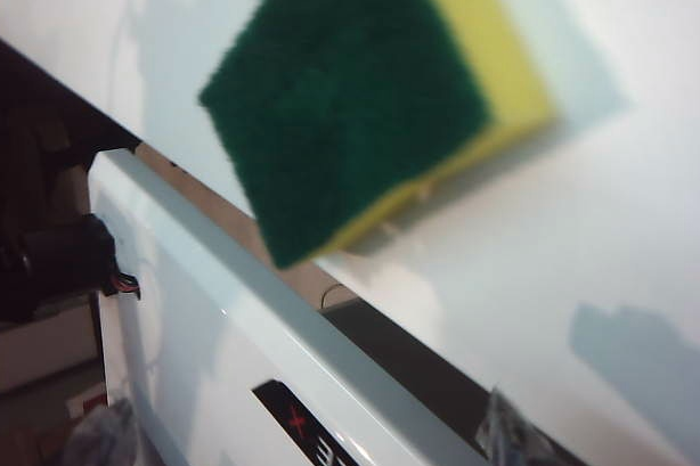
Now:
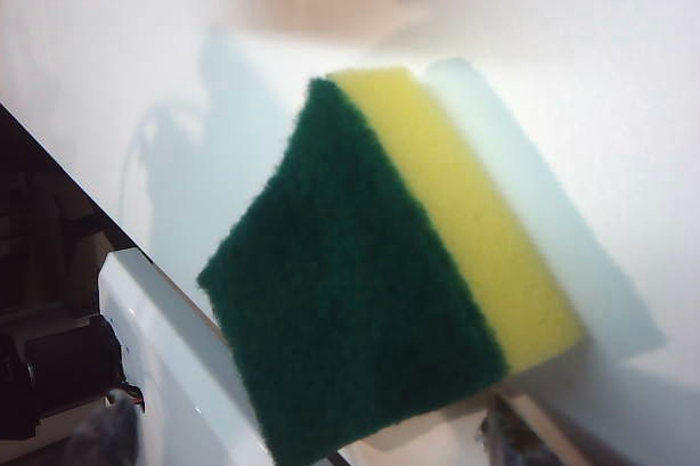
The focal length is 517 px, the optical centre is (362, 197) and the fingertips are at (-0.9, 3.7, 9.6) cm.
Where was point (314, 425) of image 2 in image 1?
[311, 217]
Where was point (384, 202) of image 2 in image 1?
out of view
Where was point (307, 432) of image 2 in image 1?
[304, 223]
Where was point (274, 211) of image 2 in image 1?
[277, 13]
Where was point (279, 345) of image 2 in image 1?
[281, 153]
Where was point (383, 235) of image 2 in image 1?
[388, 11]
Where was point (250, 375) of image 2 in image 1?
[250, 183]
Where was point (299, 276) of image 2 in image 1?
[301, 83]
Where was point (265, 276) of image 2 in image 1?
[267, 85]
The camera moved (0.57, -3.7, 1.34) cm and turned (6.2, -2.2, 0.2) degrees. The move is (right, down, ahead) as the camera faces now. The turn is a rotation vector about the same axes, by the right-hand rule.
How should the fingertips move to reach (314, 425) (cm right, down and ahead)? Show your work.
Same point in image 1: (311, 217)
Lens distortion: small
With the camera's turn undone = (311, 217) rotated by (-6.2, 2.2, -0.2) degrees = (331, 273)
Shift in y = 273 - 425 = -152 px
Pixels from centre = 273 - 197 = 76 px
Depth = (focal length · move down - pixels from centre · move ahead) / shift = (517 · (-3.7) - 76 · 1.34) / (-152) = (-1912.9 - 101.84) / (-152) = -2014.74 / (-152) = 13.3 cm
Right of the camera = (x - centre x) · depth / focal length = (314 - 362) · 13.3 / 517 = -1.2 cm
Down from the camera = (y - centre y) · depth / focal length = (425 - 197) · 13.3 / 517 = 5.9 cm
Offset = (right, down, depth) - fingertips = (-1.2, 5.9, 13.3) - (-0.9, 3.7, 9.6) = (-0.3, 2.2, 3.7) cm
Would closing now pinch that exact spot? no
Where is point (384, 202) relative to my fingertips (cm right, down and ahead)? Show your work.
Same point in image 1: out of view, so can't triangulate
Estimated depth ≈ 10.2 cm
Right of the camera = (x - centre x) · depth / focal length = (384 - 362) · 10.2 / 517 = 0.4 cm
Down from the camera = (y - centre y) · depth / focal length = (202 - 197) · 10.2 / 517 = 0.1 cm
Offset = (right, down, depth) - fingertips = (0.4, 0.1, 10.2) - (-0.9, 3.7, 9.6) = (1.3, -3.6, 0.6) cm
Would closing now pinch that exact spot? no
